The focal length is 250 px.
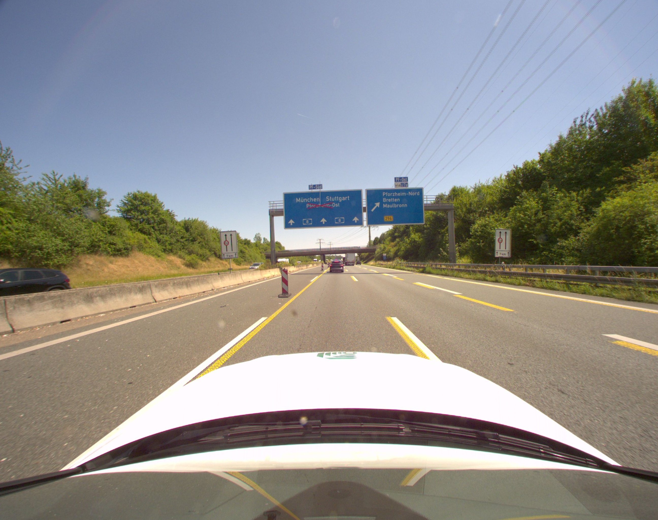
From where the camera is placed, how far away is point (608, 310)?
23.2ft

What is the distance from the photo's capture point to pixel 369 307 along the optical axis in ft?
25.6

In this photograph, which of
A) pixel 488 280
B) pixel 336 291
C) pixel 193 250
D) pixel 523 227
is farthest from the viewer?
pixel 193 250

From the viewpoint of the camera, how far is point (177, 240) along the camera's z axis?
55.4 meters

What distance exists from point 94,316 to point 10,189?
3858cm

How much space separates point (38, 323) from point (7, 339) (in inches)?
37.2

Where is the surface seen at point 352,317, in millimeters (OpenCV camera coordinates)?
(525, 1566, 6690)

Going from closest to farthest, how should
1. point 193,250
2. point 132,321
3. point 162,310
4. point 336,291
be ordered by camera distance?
point 132,321 < point 162,310 < point 336,291 < point 193,250

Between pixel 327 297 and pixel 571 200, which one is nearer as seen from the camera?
pixel 327 297

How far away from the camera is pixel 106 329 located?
19.0ft

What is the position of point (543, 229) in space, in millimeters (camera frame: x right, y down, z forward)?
(16415, -2248, 19255)

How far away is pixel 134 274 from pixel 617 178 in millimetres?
51364

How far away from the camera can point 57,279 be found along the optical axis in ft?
35.0

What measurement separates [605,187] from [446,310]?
767 inches

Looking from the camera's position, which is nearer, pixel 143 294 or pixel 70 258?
pixel 143 294

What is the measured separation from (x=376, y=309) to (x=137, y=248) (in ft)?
170

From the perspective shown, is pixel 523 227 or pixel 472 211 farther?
pixel 472 211

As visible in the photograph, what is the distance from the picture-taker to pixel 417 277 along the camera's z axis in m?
21.6

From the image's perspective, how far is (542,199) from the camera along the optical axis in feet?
74.5

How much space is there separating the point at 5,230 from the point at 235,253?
25125 mm

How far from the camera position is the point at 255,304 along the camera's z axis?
8.88 meters

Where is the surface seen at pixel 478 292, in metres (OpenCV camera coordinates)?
(6.55, 1.52, 11.16)

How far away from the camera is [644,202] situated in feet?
37.0
